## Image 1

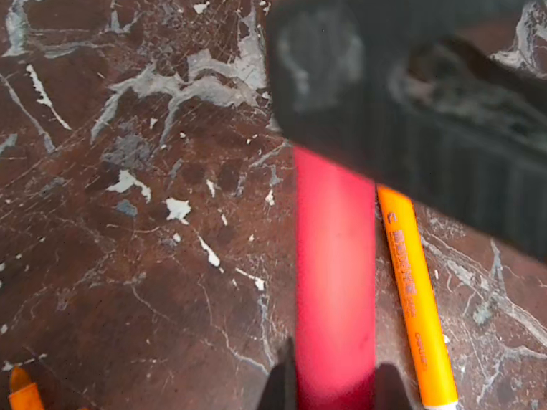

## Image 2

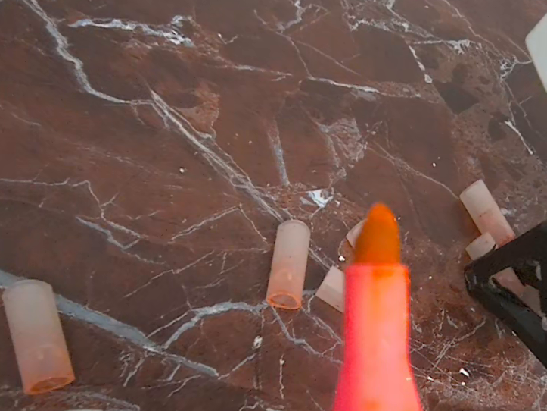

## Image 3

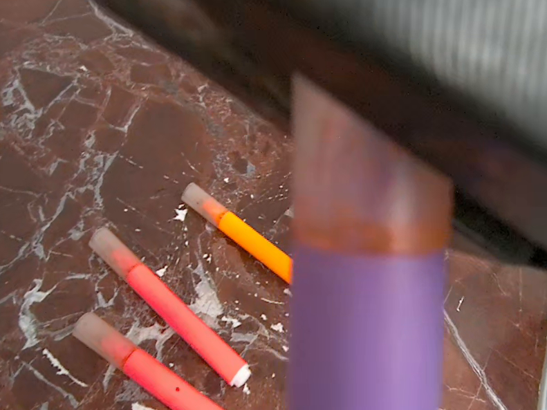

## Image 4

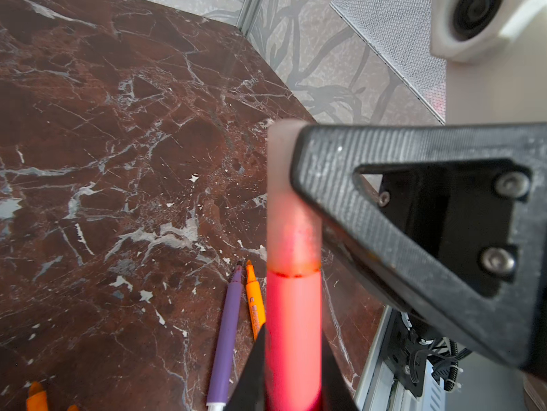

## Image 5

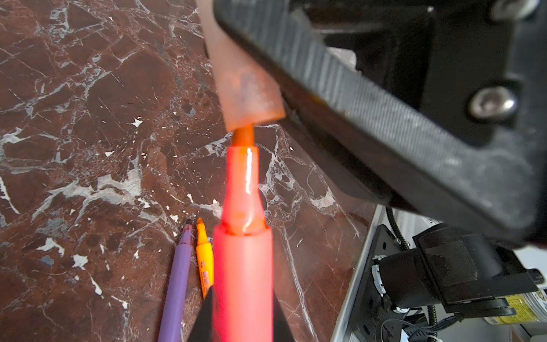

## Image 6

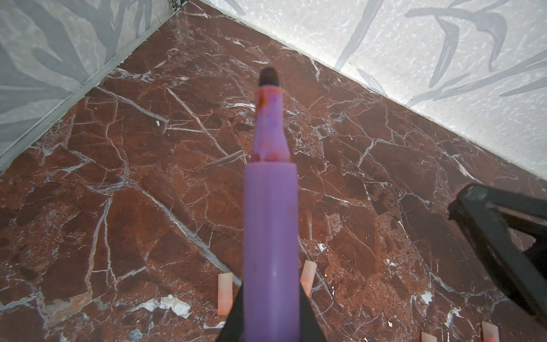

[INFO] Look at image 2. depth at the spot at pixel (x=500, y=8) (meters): 0.384
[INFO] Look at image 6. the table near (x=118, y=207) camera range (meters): 0.219
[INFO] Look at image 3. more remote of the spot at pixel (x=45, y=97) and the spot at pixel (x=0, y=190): spot at pixel (x=45, y=97)
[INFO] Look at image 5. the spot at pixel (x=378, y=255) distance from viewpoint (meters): 0.405
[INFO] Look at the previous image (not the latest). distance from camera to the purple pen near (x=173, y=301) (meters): 0.194
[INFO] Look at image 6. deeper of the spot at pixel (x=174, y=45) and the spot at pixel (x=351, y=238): spot at pixel (x=174, y=45)
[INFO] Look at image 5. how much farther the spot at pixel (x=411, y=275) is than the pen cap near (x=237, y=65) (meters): 0.279
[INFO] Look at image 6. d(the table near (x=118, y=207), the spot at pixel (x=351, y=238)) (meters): 0.304
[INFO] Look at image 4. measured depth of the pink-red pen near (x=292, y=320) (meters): 0.055
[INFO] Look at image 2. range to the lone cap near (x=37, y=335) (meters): 0.198
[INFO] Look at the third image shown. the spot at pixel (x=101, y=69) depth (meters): 0.448
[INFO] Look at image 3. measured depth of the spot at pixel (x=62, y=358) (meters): 0.289
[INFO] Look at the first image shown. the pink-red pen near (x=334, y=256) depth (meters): 0.086
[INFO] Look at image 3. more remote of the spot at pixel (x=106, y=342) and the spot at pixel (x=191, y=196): spot at pixel (x=191, y=196)
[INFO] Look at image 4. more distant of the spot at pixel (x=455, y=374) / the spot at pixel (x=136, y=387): spot at pixel (x=455, y=374)
